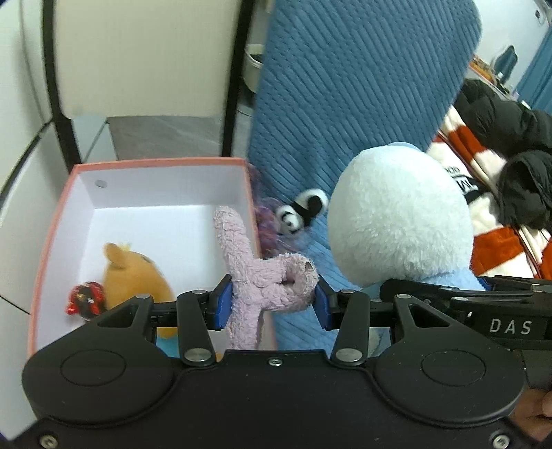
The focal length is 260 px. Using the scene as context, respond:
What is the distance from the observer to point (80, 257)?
0.363m

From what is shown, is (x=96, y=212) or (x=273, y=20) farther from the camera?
(x=96, y=212)

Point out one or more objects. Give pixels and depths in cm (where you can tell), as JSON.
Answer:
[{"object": "orange plush bear", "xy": [137, 273], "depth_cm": 27.6}, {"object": "purple tuft", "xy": [266, 224]}, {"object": "pink plush toy", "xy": [266, 276], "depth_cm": 14.0}, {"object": "panda toy", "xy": [304, 210], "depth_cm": 47.3}]

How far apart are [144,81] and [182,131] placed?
39.39 inches

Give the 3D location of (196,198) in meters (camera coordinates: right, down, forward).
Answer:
(-0.155, -0.061, 0.475)

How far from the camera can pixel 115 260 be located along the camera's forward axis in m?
0.267

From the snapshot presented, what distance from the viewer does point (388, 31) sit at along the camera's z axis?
0.896 feet

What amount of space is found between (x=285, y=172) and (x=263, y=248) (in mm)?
151

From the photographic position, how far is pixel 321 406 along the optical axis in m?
0.045

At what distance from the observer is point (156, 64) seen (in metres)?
0.303

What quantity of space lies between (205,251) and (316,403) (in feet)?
1.388

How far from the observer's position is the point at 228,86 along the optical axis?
0.356 metres

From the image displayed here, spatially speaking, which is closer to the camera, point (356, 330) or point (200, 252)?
point (356, 330)

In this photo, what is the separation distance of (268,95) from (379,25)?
214 millimetres

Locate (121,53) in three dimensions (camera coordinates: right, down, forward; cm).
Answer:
(-24.3, -27.6, 27.3)

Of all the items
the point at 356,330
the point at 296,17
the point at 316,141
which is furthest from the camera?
the point at 316,141

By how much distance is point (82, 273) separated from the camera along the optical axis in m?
0.358

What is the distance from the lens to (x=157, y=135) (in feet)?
3.875
